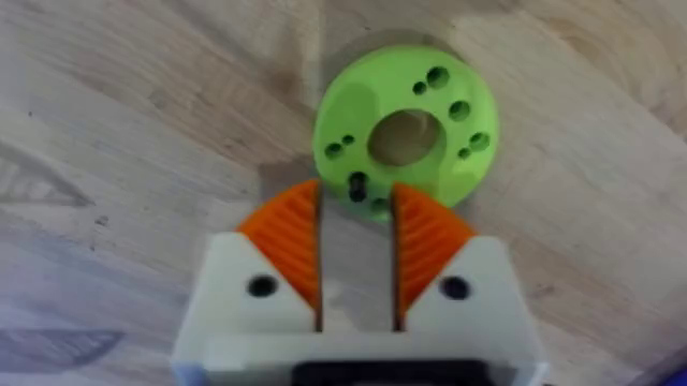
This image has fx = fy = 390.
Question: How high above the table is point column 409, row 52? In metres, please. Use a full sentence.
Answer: Relative to the table, the height of point column 409, row 52 is 0.016 m.

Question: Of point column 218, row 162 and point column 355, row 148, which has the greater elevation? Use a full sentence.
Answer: Of point column 218, row 162 and point column 355, row 148, point column 355, row 148 is higher.

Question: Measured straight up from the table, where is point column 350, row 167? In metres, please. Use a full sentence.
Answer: Relative to the table, the height of point column 350, row 167 is 0.027 m.

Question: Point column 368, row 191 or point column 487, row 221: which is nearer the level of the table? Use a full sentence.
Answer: Of point column 368, row 191 and point column 487, row 221, point column 487, row 221 is lower.

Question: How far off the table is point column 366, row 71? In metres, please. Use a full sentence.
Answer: Point column 366, row 71 is 0.018 m above the table.

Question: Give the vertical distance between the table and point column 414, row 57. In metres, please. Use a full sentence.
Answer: Relative to the table, the height of point column 414, row 57 is 0.018 m.

